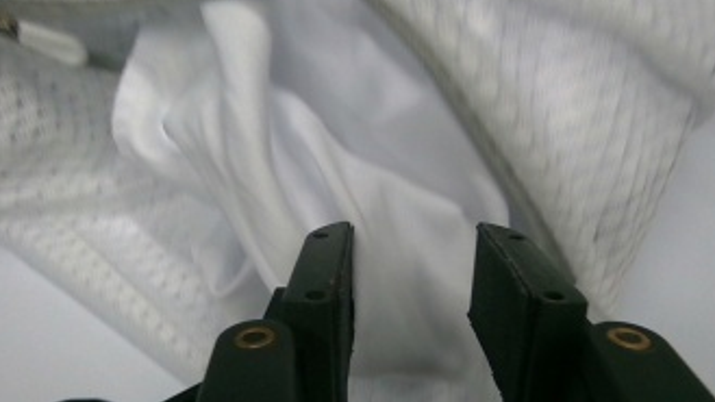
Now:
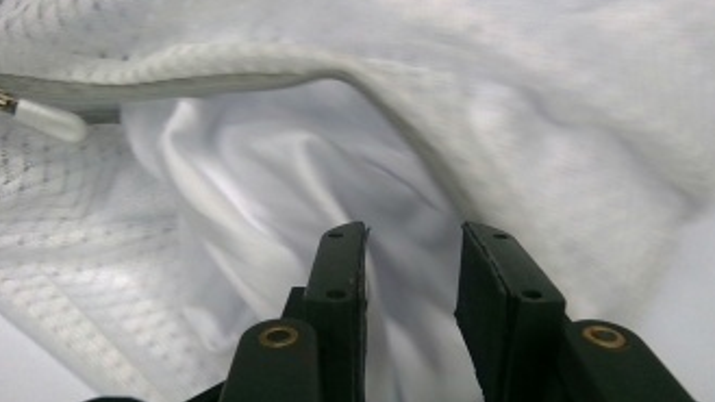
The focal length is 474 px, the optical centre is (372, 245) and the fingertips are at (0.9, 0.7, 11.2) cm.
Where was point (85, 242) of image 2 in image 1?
[100, 192]
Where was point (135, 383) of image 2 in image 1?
[149, 317]
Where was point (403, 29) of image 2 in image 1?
out of view
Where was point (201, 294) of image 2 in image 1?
[209, 238]
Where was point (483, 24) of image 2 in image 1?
out of view
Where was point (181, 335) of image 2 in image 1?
[191, 276]
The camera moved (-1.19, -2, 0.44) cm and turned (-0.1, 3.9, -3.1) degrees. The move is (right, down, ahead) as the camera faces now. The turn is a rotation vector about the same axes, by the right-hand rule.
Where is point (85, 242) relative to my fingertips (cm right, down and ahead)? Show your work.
Match in image 1: (100, 192)
Lens distortion: small
Corrected for the turn = (100, 192) rotated by (0.1, -3.9, 3.1) degrees = (59, 173)
Parallax in y = 173 - 242 = -69 px
Pixels from centre = 173 - 245 = -72 px
Depth = (focal length * move down - pixels from centre * move ahead) / parallax = (474 * (-2) - (-72) * 0.44) / (-69) = (-948 - (-31.68)) / (-69) = -916.32 / (-69) = 13.3 cm
Right of the camera = (x - centre x) * depth / focal length = (85 - 372) * 13.3 / 474 = -8.1 cm
Down from the camera = (y - centre y) * depth / focal length = (242 - 245) * 13.3 / 474 = -0.1 cm
From the fingertips = (right, down, depth) - fingertips = (-8.1, -0.1, 13.3) - (0.9, 0.7, 11.2) = (-9.0, -0.8, 2.1) cm
Is that point where the fingertips would close? no
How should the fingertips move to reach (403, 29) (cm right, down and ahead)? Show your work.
Match in image 1: out of view, so can't triangulate
Depth by eye ~ 16.4 cm
Right of the camera = (x - centre x) * depth / focal length = (403 - 372) * 16.4 / 474 = 1.1 cm
Down from the camera = (y - centre y) * depth / focal length = (29 - 245) * 16.4 / 474 = -7.5 cm
From the fingertips = (right, down, depth) - fingertips = (1.1, -7.5, 16.4) - (0.9, 0.7, 11.2) = (0.2, -8.2, 5.2) cm
Is that point where the fingertips would close? no
